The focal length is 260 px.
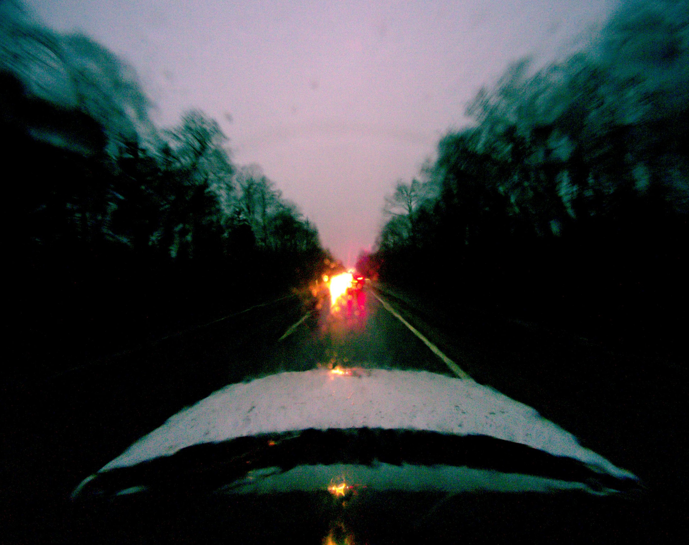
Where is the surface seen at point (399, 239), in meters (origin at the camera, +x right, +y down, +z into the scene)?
(11.24, -7.04, 57.69)

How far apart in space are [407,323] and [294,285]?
1561 inches

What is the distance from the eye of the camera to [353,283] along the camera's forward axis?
79.3ft

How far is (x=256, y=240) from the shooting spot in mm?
38909

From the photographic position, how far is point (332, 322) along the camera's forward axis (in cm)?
807

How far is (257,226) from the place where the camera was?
41.4 metres

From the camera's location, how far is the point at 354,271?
2424 centimetres

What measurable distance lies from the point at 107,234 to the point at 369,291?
780 inches

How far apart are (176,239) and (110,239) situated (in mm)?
4550

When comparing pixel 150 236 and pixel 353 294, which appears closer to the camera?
pixel 150 236

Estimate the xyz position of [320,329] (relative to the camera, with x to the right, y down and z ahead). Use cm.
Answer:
(-79, 160, 716)

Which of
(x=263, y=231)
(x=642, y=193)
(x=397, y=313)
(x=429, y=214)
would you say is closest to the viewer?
(x=397, y=313)

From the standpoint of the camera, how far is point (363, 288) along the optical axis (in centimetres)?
2419

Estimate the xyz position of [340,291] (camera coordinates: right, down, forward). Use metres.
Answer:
(-0.87, 1.93, 24.20)

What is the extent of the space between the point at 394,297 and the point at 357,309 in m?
7.55

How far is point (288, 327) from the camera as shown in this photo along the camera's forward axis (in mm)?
7180

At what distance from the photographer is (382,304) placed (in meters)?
13.0

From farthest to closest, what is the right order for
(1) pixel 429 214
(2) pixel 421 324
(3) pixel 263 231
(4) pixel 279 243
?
(4) pixel 279 243
(3) pixel 263 231
(1) pixel 429 214
(2) pixel 421 324

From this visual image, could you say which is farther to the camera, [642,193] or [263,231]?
[263,231]

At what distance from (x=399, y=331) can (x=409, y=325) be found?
3.02ft

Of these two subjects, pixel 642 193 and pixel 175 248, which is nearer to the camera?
pixel 642 193

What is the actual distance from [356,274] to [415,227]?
14696 mm

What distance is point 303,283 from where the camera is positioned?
2153 inches
